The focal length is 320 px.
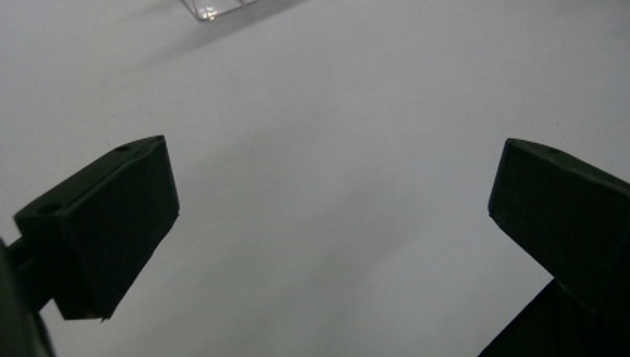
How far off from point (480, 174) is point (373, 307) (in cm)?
10.9

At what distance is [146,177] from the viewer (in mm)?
77

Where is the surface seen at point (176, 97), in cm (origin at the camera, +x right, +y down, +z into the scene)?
(-9.6, -5.6, 22.5)

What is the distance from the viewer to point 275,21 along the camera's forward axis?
0.27 m

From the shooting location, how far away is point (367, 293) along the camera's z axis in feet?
0.54

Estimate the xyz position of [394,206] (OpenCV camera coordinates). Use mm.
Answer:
(48, 17, 190)

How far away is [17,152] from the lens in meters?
0.20

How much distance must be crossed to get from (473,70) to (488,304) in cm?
17.6

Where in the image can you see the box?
(216, 6)

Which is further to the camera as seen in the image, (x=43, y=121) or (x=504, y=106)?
(x=504, y=106)

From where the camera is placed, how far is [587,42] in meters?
0.28

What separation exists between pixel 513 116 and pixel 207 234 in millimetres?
221

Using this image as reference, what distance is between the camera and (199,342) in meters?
0.15

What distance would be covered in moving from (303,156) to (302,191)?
25 mm

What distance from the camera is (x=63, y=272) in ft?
0.19

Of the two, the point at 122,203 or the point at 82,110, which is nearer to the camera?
the point at 122,203

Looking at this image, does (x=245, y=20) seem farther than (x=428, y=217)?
Yes

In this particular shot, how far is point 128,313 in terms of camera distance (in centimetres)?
15.3
